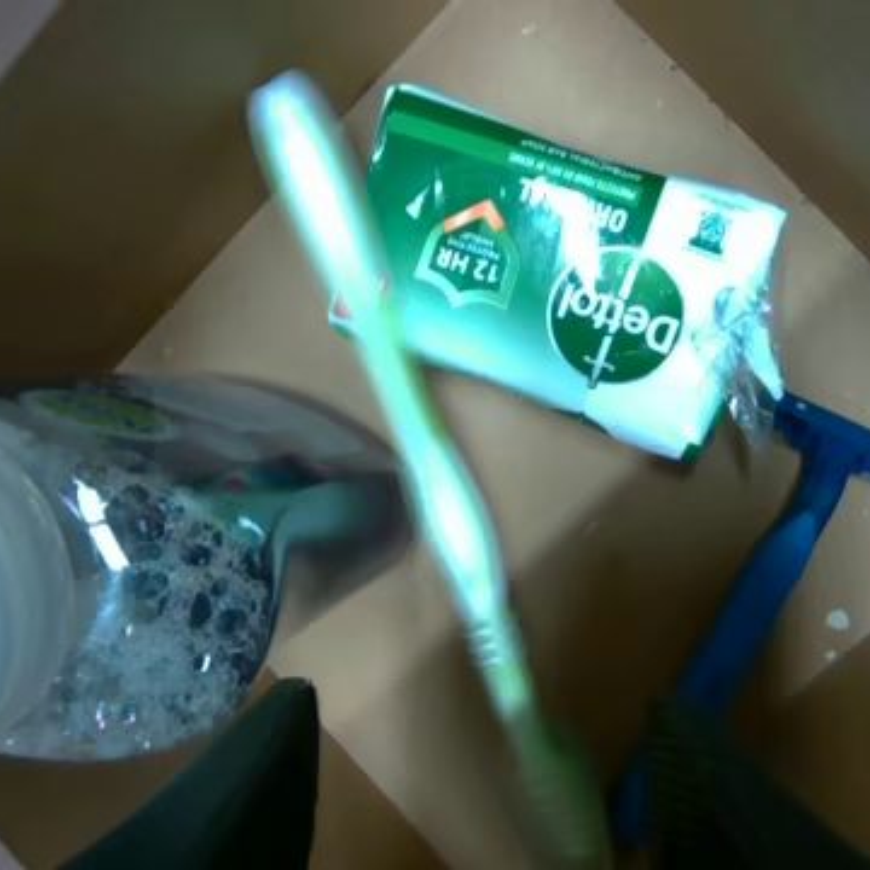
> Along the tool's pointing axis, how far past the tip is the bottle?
0.5 cm
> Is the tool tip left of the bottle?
no
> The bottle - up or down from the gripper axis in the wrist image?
up
